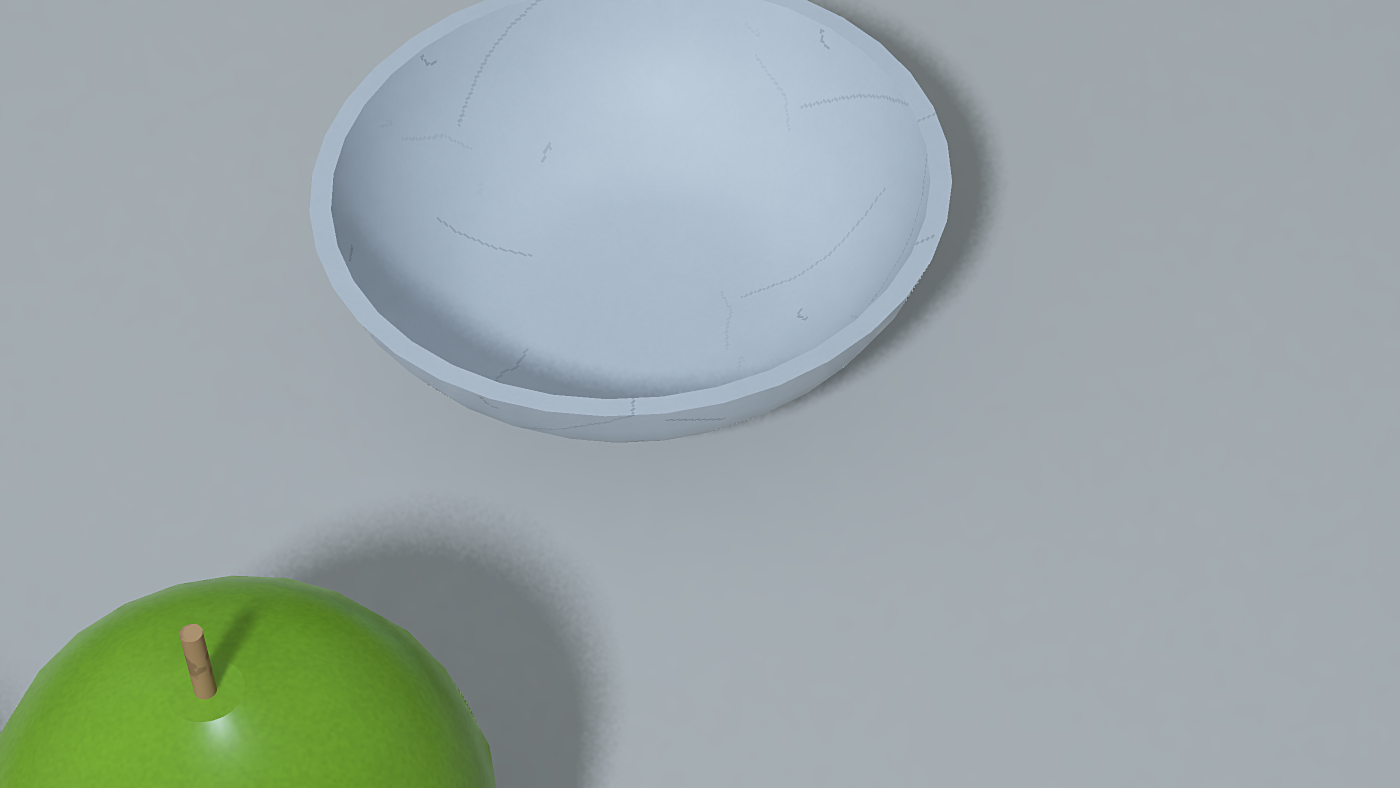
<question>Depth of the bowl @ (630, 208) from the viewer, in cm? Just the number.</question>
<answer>46.3</answer>
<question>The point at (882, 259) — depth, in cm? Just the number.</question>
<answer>44.0</answer>
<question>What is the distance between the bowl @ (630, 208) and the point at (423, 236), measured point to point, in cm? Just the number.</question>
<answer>3.2</answer>
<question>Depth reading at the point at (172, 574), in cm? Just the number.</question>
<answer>42.4</answer>
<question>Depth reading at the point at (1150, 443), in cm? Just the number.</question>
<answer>43.3</answer>
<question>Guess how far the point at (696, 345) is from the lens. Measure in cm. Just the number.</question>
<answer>44.3</answer>
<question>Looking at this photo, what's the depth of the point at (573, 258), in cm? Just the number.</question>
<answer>45.6</answer>
